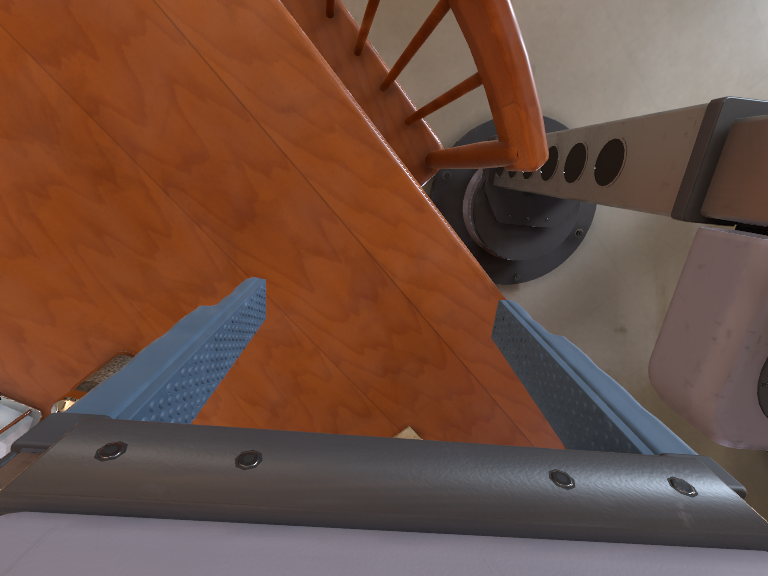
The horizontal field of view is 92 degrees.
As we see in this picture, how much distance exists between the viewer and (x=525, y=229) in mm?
982

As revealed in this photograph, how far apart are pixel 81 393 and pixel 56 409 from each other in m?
0.020

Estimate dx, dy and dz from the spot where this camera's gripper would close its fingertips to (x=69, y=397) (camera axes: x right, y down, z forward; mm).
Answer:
(-275, 84, 115)

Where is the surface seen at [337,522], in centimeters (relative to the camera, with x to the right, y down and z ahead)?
(-0.7, 3.7, 5.8)

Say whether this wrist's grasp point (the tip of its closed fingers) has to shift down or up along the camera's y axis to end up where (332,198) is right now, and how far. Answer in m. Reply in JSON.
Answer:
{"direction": "up", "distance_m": 0.097}

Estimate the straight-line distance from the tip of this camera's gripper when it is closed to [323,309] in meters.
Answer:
0.190

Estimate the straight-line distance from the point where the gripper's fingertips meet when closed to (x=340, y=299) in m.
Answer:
0.181

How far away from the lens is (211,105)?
1.063 ft

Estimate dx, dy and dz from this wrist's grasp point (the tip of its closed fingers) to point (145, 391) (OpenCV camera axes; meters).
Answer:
(-0.063, 0.016, -0.108)

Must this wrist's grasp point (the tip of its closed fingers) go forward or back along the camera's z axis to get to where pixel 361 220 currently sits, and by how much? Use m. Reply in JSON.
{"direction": "forward", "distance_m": 0.151}

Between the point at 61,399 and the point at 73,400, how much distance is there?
0.034 feet

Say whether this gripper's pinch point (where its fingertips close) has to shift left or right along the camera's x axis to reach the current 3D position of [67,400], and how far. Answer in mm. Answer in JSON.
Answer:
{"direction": "left", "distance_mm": 275}

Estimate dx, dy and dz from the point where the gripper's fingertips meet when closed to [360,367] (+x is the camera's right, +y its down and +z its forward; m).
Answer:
(-0.025, 0.076, 0.202)

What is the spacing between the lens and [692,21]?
3.158ft

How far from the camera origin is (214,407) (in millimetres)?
421

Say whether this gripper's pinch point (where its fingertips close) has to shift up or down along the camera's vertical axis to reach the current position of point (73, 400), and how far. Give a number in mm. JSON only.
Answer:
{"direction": "down", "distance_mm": 86}

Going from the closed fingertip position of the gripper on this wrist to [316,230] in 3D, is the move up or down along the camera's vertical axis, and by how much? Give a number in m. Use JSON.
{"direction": "up", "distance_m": 0.068}

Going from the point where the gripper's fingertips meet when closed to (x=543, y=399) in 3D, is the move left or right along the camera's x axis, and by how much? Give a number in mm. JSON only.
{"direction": "right", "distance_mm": 65}

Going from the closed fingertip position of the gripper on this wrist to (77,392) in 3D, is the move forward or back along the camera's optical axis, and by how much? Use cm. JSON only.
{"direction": "forward", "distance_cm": 12.2}
